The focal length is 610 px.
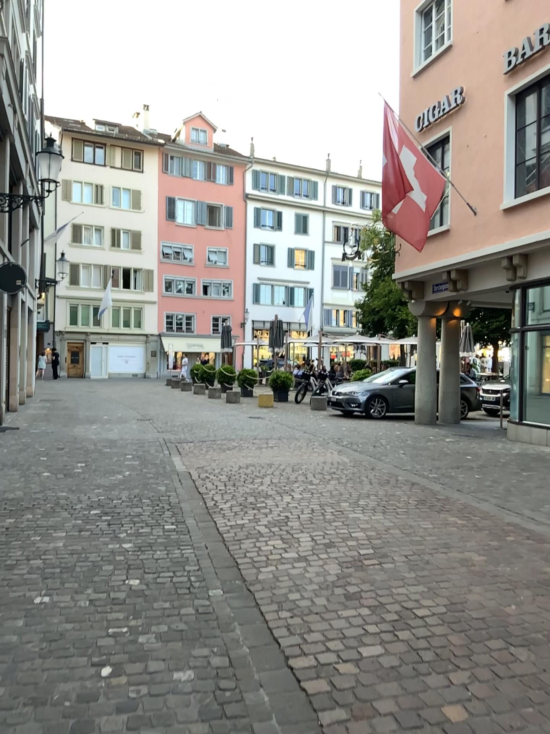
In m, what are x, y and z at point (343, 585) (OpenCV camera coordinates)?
(0.44, 1.41, 3.83)

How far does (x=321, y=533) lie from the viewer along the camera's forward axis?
4879 mm

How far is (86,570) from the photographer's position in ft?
13.2

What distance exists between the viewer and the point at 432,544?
462 centimetres

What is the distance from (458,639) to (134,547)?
7.98 feet

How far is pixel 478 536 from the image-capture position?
4.84 meters

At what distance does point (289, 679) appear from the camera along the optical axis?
8.87 feet

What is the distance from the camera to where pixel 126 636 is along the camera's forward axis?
311 centimetres

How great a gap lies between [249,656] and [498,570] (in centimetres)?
199

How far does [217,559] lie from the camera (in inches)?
171

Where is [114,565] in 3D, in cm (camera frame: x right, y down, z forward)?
(-108, 140, 416)

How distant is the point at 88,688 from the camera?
260 cm

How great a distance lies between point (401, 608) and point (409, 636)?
37cm

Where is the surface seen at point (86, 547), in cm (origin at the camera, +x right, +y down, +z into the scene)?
(-136, 136, 442)

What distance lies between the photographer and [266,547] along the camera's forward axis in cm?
457
